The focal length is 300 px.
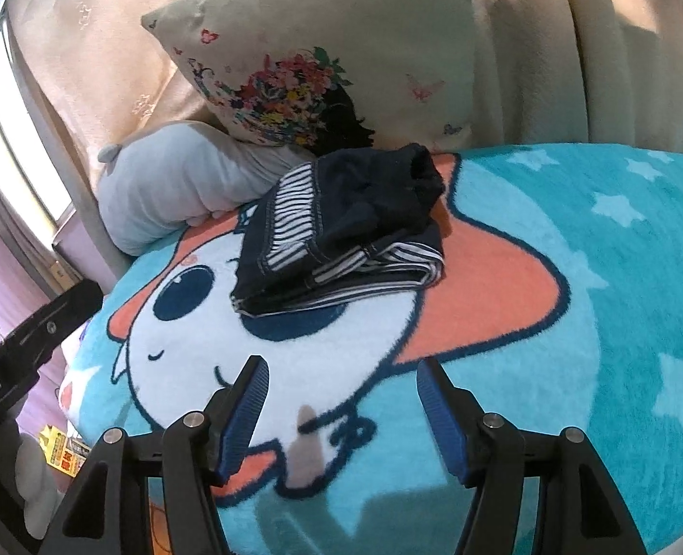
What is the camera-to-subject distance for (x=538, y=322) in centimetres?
14.5

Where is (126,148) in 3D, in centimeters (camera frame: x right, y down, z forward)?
(-34.0, -20.4, 34.5)

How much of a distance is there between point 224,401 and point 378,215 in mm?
151

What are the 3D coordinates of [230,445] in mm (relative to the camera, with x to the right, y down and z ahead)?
(-31, 46, 68)

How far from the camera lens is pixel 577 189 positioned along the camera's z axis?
0.675 ft

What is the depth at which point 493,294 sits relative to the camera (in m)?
0.173

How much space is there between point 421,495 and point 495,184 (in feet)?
0.858

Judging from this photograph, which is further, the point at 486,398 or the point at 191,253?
the point at 191,253

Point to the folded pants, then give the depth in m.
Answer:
(343,231), 0.196 m

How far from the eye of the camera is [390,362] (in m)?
0.166

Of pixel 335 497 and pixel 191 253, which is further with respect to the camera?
pixel 191 253

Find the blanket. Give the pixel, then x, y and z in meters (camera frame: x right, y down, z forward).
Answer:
(589, 313), at (0.150, 0.021, 0.132)

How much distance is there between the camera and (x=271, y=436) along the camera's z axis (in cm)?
15.5

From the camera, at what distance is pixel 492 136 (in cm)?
31.2

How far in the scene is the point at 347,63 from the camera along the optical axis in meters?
0.225

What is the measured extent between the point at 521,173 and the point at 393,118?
0.474 ft

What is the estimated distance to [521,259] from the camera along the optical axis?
0.601ft

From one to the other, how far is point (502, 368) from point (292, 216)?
185mm
